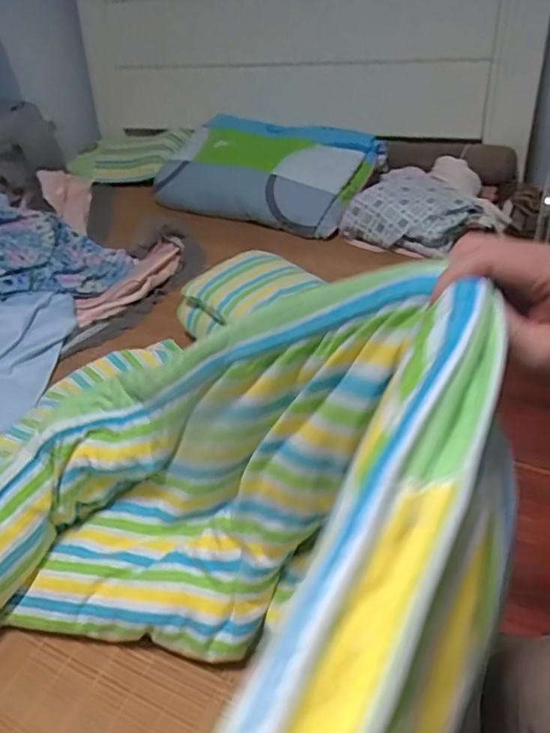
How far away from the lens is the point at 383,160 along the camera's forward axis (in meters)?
1.48

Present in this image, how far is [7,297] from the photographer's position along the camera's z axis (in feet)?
3.90

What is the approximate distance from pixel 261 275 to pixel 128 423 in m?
0.44

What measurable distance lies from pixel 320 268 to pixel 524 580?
2.732 ft

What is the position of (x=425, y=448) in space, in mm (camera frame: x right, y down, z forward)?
(65, 35, 244)

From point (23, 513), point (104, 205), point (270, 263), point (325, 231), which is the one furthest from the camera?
point (104, 205)

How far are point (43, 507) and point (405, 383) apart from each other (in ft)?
1.86

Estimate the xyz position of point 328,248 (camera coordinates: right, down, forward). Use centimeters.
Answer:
(13.2, -29.1, 138.8)

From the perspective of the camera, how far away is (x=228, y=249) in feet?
4.90

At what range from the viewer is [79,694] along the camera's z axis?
25.98 inches

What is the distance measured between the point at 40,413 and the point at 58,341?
0.24 metres

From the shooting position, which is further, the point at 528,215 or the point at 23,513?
the point at 528,215

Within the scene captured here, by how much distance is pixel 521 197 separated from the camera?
145.1 centimetres

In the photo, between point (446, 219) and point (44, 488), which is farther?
point (446, 219)

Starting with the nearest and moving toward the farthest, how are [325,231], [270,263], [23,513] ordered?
[23,513] < [270,263] < [325,231]

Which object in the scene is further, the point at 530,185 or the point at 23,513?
the point at 530,185

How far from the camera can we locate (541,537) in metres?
1.15

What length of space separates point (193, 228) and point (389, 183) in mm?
524

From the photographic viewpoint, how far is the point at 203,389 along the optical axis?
55.8 cm

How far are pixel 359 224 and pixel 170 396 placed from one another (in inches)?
34.25

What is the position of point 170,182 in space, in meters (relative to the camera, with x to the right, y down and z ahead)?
(-0.295, -0.520, 1.594)

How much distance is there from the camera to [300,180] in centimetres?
149.4

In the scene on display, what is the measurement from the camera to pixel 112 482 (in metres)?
0.74
